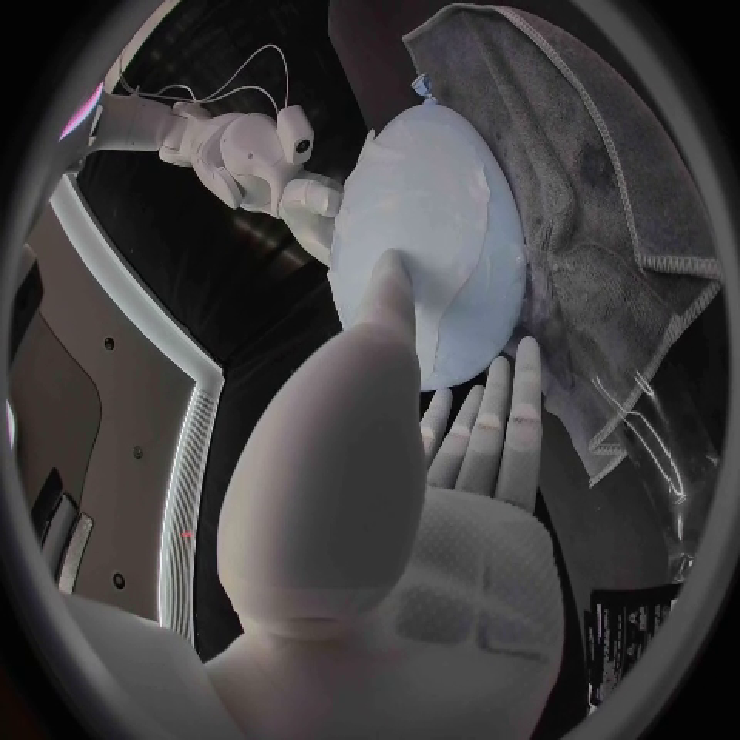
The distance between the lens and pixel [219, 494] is 91.8 cm.
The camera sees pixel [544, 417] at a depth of 20.4 cm.
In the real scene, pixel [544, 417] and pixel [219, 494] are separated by 137.7 cm, point to point.
